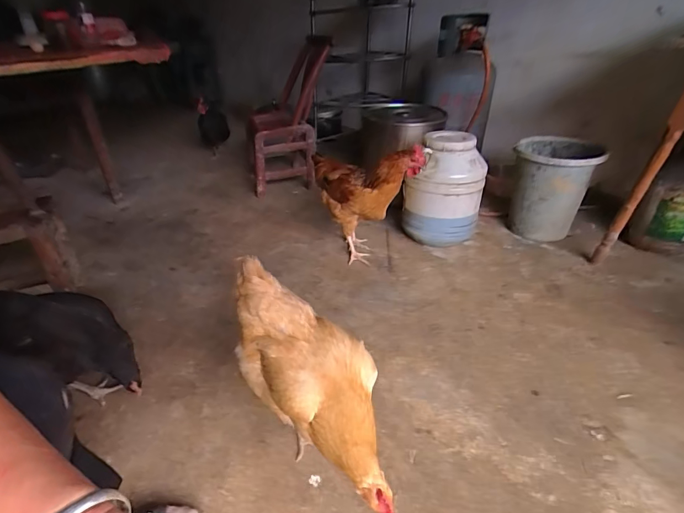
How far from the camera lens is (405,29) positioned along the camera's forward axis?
2.129m

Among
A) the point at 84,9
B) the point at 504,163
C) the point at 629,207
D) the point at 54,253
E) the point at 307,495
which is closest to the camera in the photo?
the point at 307,495

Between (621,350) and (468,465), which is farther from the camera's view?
(621,350)

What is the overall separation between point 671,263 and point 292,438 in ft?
4.081

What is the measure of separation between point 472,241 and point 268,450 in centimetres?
98.8

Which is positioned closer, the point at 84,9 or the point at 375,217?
the point at 375,217

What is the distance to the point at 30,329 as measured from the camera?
0.698 meters

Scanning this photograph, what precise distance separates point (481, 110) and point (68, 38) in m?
1.639

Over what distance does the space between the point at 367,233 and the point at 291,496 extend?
0.968 m

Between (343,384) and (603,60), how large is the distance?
1516 millimetres

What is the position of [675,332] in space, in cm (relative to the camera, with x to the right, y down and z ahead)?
(81.2, 18.6, 102.2)

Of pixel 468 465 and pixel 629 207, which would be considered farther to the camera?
pixel 629 207

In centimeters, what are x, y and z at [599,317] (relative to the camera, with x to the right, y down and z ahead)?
(65.7, 15.7, 105.4)

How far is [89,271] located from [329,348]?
1052mm

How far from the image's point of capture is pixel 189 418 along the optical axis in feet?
2.556

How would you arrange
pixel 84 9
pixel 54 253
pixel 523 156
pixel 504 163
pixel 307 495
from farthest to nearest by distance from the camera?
pixel 504 163 > pixel 84 9 > pixel 523 156 > pixel 54 253 > pixel 307 495

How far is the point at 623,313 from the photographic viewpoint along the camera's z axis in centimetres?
107.4

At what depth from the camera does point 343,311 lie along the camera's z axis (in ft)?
3.568

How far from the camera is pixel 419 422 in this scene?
789mm

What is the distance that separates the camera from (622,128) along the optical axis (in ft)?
4.970

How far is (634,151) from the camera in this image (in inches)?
60.21

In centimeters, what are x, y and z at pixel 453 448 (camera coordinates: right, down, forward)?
(20.4, 35.9, 74.2)

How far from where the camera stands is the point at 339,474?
68.9 centimetres
